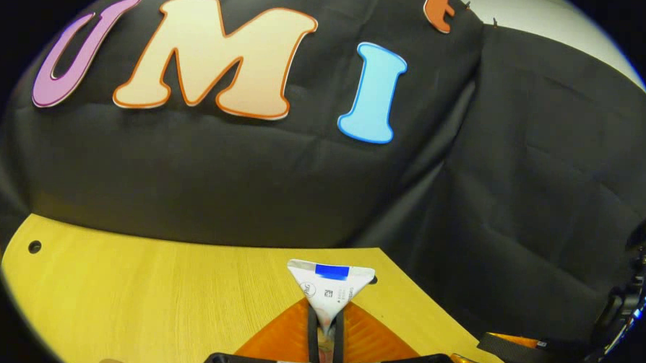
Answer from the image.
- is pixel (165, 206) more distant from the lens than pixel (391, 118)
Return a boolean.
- false
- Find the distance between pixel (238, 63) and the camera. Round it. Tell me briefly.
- Estimated at 36 cm.
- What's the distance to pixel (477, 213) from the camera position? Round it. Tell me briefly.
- It's 59 cm away.
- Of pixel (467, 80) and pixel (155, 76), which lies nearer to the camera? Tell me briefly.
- Pixel (155, 76) is nearer.
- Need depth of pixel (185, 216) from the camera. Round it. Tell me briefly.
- Looks like 45 cm.
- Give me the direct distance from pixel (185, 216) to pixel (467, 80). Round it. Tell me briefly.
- That's roughly 92 cm.
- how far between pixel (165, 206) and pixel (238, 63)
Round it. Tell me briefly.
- It's about 37 cm.
